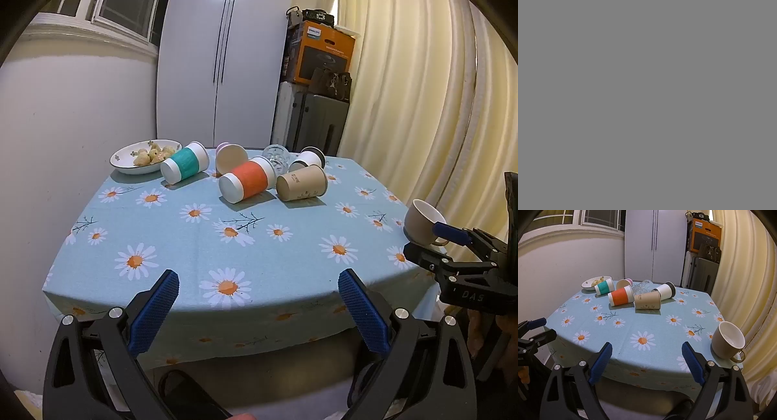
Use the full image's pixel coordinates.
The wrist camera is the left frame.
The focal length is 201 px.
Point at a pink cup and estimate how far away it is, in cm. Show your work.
Position in the image: (230, 158)
Edge pixels: (215, 162), (245, 149)
Span in the image = sqrt((245 - 215)^2 + (162 - 149)^2) = 33 px
Physical span ≈ 7.3 cm
Distance from the camera = focal length * physical span / span in the image = 201 * 7.3 / 33 = 44.5 cm
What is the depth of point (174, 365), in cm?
43.4
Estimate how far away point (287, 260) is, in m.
0.276
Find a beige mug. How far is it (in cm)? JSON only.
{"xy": [422, 222], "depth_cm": 30.5}
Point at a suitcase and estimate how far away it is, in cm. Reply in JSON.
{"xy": [317, 96], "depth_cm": 107.8}
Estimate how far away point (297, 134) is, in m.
1.342
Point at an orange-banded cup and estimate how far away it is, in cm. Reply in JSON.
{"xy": [248, 179], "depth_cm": 34.7}
